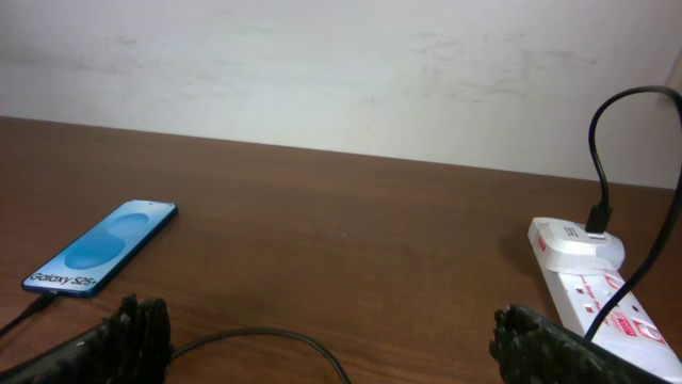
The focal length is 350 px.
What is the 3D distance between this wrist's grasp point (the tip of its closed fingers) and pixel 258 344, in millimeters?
219

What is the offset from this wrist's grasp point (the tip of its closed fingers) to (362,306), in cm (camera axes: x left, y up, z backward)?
(-2.3, -7.3, -22.6)

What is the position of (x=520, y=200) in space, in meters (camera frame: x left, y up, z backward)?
(-0.269, -0.014, -0.507)

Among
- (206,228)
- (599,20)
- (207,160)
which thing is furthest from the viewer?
(207,160)

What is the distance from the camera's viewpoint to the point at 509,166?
0.589 meters

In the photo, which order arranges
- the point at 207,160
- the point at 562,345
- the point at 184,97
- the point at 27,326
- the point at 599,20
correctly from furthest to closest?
the point at 184,97 > the point at 207,160 > the point at 599,20 > the point at 27,326 > the point at 562,345

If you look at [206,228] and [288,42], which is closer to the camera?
[206,228]

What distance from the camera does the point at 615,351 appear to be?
0.256 metres

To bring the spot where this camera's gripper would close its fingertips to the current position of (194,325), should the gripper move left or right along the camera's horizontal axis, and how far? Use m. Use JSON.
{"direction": "left", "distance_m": 0.124}

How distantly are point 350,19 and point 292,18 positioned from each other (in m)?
0.094

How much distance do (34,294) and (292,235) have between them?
252mm

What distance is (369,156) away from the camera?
63.0 cm

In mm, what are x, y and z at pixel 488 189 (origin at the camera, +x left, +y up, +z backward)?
(-233, 2, -534)

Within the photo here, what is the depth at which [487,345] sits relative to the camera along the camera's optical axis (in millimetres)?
288

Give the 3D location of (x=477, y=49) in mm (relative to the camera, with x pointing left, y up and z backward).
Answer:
(-210, 212, -516)

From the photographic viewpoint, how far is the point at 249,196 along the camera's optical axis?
0.493m

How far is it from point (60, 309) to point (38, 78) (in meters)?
0.646

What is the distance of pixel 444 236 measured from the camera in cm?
42.3

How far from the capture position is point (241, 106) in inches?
25.28

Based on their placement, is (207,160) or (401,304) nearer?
(401,304)

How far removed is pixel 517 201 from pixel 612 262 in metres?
0.190

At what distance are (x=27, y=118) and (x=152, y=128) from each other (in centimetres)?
32.0

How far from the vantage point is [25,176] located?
1.726 feet

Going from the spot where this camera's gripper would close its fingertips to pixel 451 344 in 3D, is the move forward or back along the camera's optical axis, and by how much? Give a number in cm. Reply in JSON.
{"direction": "forward", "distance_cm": 19.3}

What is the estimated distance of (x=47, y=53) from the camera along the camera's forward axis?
2.229 ft

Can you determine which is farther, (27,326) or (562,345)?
(27,326)

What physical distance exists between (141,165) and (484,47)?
0.575m
